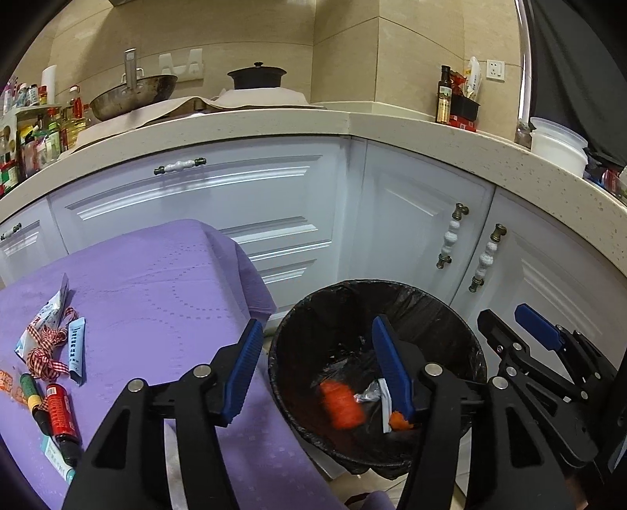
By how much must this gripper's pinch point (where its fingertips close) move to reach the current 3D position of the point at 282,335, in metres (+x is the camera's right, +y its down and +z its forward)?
(-0.042, 0.055, 0.158)

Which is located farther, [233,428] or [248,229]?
[248,229]

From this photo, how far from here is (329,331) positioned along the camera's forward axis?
378 millimetres

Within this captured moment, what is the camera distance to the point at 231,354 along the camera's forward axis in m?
0.088

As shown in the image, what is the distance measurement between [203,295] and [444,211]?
38.6cm

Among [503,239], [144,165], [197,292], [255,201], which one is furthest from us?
[255,201]

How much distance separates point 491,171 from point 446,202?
11.7 cm

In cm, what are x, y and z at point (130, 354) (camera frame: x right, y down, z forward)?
(-16.0, 7.8, 14.9)

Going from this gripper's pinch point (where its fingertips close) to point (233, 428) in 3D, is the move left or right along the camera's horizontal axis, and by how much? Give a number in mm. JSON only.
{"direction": "left", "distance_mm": 54}

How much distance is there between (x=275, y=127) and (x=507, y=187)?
456 millimetres

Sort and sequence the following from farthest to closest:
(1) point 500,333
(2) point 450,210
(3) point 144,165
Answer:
(3) point 144,165, (2) point 450,210, (1) point 500,333

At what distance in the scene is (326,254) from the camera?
0.755 m

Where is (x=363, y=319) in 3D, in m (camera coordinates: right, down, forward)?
(0.078, 0.094, 0.392)

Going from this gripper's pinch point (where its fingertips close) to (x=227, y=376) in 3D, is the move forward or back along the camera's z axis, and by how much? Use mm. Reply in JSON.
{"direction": "back", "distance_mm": 55}

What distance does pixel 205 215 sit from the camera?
20.58 inches

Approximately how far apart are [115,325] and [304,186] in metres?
0.524

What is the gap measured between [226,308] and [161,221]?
1.332 feet

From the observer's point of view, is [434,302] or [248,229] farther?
[248,229]

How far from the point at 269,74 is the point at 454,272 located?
2.490 feet

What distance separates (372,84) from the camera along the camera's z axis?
562 millimetres

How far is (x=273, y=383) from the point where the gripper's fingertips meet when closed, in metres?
0.134

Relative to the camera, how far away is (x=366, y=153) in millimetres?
533

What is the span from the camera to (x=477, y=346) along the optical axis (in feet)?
0.828

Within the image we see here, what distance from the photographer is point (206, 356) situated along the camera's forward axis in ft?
0.544

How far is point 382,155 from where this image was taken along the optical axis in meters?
0.484

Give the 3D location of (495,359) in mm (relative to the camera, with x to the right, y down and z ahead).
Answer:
(306, 165, 303)
